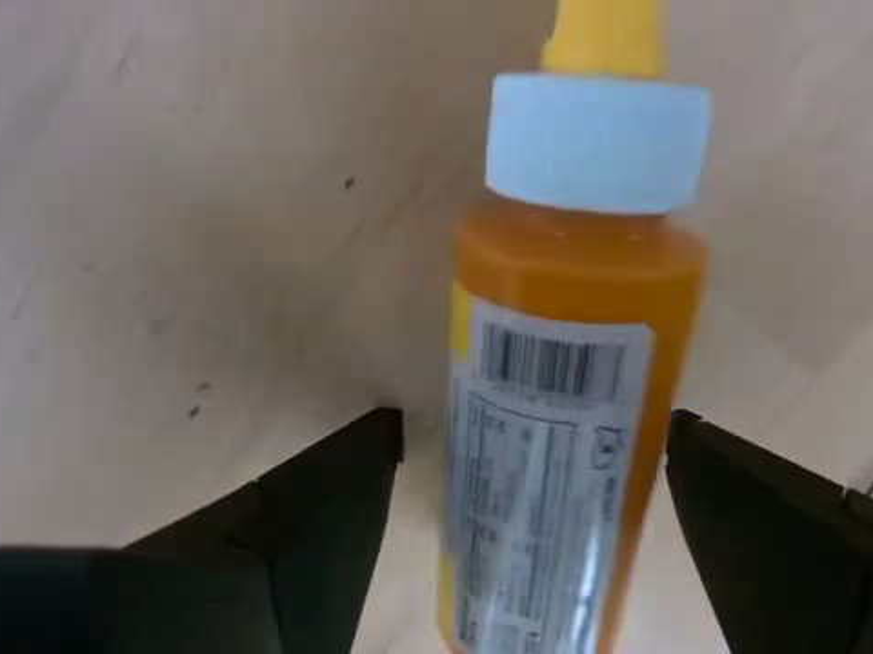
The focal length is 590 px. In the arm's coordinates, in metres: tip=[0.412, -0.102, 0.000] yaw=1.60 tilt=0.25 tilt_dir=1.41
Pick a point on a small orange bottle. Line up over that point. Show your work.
Small orange bottle: at (568, 380)
Going straight down, the gripper lands at: (527, 436)
Error right in the image ≈ -0.003 m
Error up in the image ≈ 0.024 m
Image right, in the arm's axes = (cos(yaw), sin(yaw)) = (cos(1.60), sin(1.60)) = (-0.029, 1.000)
Image up, in the arm's axes = (-sin(yaw), cos(yaw)) = (-1.000, -0.029)
Move = error right · image right + error up · image up = -0.003 · (-0.029, 1.000) + 0.024 · (-1.000, -0.029) = (-0.024, -0.004) m
Target = tip + move = (0.412, -0.102) + (-0.024, -0.004) = (0.388, -0.106) m
Distance to move = √((-0.024)² + (-0.004)²) = 0.024 m
Lined up before moving (within 0.02 m)? 0.024 ≥ 0.02, so no
